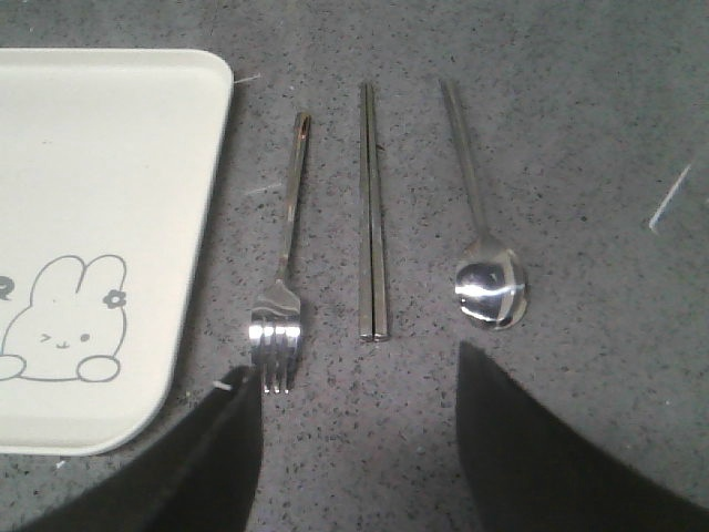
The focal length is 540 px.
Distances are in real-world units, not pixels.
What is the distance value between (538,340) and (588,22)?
26.4 centimetres

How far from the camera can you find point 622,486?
6.9cm

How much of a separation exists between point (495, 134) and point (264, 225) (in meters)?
0.156

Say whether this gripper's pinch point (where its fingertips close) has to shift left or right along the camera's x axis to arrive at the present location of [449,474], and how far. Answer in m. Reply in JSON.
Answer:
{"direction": "right", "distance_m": 0.039}

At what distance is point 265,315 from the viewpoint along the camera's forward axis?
0.273m

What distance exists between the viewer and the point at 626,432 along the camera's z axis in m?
0.243

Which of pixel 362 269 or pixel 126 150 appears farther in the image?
pixel 126 150

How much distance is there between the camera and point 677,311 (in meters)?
0.274

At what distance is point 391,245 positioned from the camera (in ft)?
0.983

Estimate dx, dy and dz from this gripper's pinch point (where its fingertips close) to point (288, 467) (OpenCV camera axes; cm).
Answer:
(-3.0, 6.1, 12.2)

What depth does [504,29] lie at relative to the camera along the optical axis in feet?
1.316

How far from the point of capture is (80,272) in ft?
0.962

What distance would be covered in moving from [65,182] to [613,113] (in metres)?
0.341

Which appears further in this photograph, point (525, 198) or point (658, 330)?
point (525, 198)

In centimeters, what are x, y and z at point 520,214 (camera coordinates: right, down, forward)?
(9.5, -2.2, 30.9)

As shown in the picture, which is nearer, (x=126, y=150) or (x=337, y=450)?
(x=337, y=450)

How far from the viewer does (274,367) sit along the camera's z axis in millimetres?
261

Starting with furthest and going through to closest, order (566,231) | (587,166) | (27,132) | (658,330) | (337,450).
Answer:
(27,132)
(587,166)
(566,231)
(658,330)
(337,450)

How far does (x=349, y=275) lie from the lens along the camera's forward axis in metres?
0.290

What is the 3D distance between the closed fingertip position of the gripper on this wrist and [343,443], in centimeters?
13.7

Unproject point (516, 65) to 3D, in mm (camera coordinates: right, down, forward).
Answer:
(114, -129, 378)

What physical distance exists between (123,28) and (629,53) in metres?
0.366

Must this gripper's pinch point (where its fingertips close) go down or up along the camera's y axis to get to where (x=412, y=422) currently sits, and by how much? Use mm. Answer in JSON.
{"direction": "down", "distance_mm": 45}

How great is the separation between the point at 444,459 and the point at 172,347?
0.133m

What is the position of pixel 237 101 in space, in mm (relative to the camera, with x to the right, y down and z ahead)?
(-76, -101, 365)

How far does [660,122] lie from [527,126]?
0.083 meters

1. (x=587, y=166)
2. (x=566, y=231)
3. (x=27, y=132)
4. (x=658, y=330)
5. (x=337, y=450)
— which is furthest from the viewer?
(x=27, y=132)
